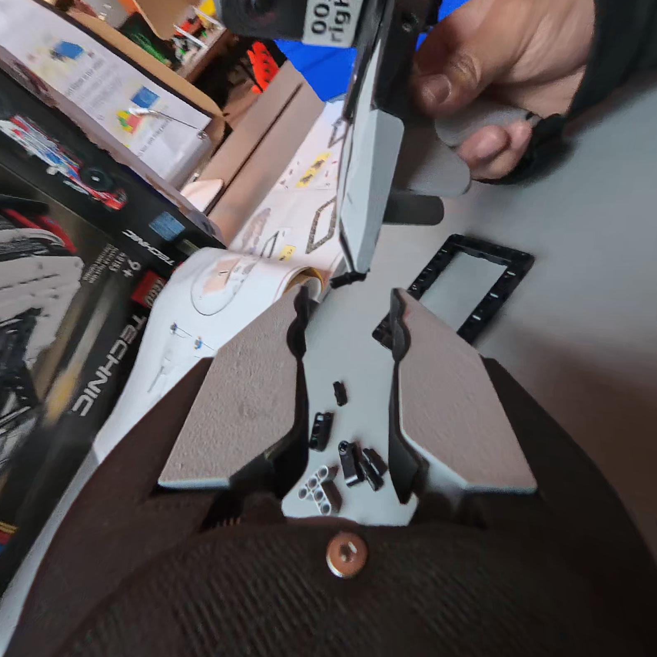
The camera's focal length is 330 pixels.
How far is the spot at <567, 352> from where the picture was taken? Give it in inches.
The spot at <567, 352> sits 5.9 inches from the camera.

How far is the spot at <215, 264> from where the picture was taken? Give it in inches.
The spot at <215, 264> sits 13.0 inches from the camera.

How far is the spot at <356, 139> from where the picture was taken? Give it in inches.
The spot at <356, 139> sits 5.8 inches from the camera.

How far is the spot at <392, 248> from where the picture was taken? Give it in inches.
The spot at <392, 248> sits 10.0 inches from the camera.

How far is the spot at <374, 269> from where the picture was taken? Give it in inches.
The spot at <374, 269> sits 10.0 inches from the camera.

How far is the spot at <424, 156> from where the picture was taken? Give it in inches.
The spot at <424, 156> sits 5.9 inches from the camera.

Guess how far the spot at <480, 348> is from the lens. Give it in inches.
The camera sees the spot at <480, 348> at a depth of 6.9 inches.

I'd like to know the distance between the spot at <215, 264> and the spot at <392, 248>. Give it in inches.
The spot at <392, 248> lies at a distance from the spot at <215, 264> of about 6.9 inches.

